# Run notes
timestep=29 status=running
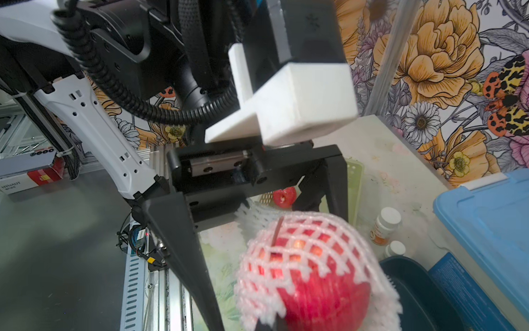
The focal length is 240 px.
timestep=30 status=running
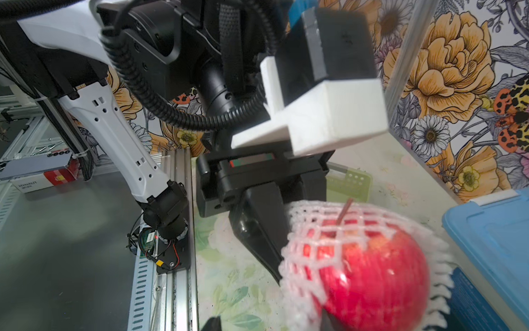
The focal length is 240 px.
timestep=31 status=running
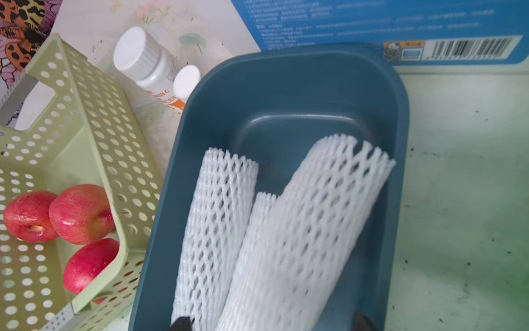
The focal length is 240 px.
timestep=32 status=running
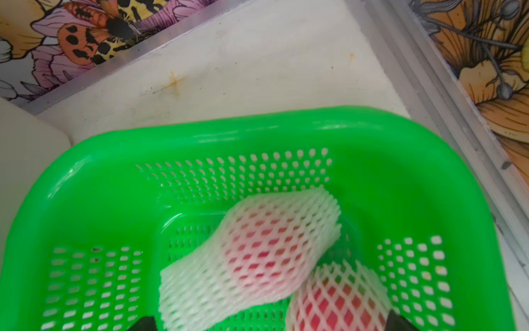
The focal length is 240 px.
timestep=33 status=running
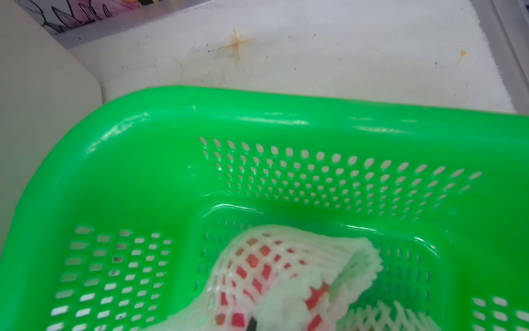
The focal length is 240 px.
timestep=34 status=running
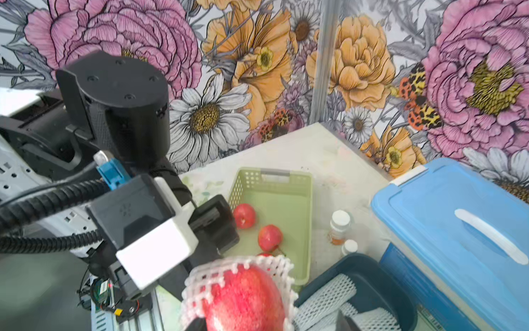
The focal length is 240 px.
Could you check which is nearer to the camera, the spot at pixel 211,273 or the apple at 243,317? the apple at 243,317
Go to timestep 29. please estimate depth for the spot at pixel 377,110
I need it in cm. around 90.9 cm
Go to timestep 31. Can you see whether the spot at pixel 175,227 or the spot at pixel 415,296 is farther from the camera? the spot at pixel 175,227
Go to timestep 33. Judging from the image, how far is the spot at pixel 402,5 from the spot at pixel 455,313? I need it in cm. around 23.1 cm
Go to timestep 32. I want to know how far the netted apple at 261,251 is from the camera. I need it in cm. around 14.2 cm
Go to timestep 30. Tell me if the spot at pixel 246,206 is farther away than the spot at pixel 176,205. no
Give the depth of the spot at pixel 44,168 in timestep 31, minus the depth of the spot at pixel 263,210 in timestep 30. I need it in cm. 22.9 cm
